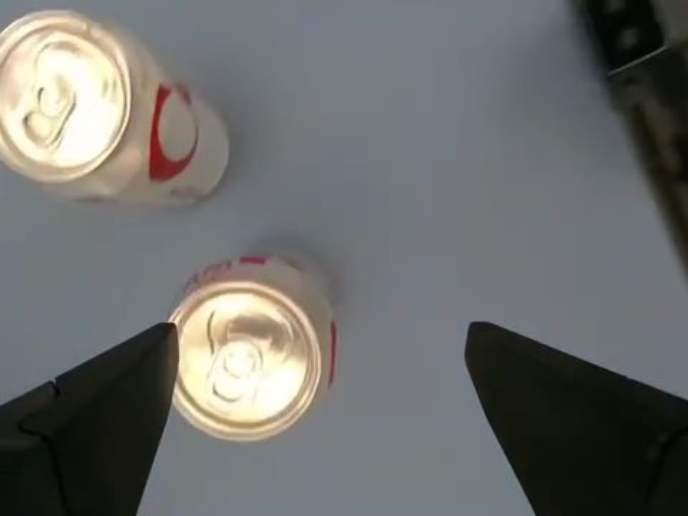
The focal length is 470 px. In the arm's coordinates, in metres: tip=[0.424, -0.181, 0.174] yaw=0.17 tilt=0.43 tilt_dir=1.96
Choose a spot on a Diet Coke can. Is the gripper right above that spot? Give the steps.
Diet Coke can: at (251, 317)
Spot straight below the gripper: (324, 328)
Error right in the image ≈ -0.025 m
Error up in the image ≈ 0.003 m
Image right, in the arm's axes = (cos(yaw), sin(yaw)) = (cos(0.17), sin(0.17)) = (0.986, 0.169)
Image up, in the arm's axes = (-sin(yaw), cos(yaw)) = (-0.169, 0.986)
Move = error right × image right + error up × image up = -0.025 × (0.986, 0.169) + 0.003 × (-0.169, 0.986) = (-0.025, -0.001) m
Goal = tip + move = (0.424, -0.181) + (-0.025, -0.001) = (0.399, -0.182) m
Distance to move = √((-0.025)² + (-0.001)²) = 0.025 m
Lined up (within 0.02 m)? 0.025 ≥ 0.02, so no
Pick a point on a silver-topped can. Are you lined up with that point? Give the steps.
Silver-topped can: at (108, 134)
Spot straight below the gripper: (324, 328)
Error right in the image ≈ -0.075 m
Error up in the image ≈ 0.068 m
Image right, in the arm's axes = (cos(yaw), sin(yaw)) = (cos(0.17), sin(0.17)) = (0.986, 0.169)
Image up, in the arm's axes = (-sin(yaw), cos(yaw)) = (-0.169, 0.986)
Move = error right × image right + error up × image up = -0.075 × (0.986, 0.169) + 0.068 × (-0.169, 0.986) = (-0.085, 0.054) m
Goal = tip + move = (0.424, -0.181) + (-0.085, 0.054) = (0.339, -0.127) m
Distance to move = √((-0.085)² + 0.054²) = 0.101 m
Lined up (within 0.02 m)? 0.101 ≥ 0.02, so no
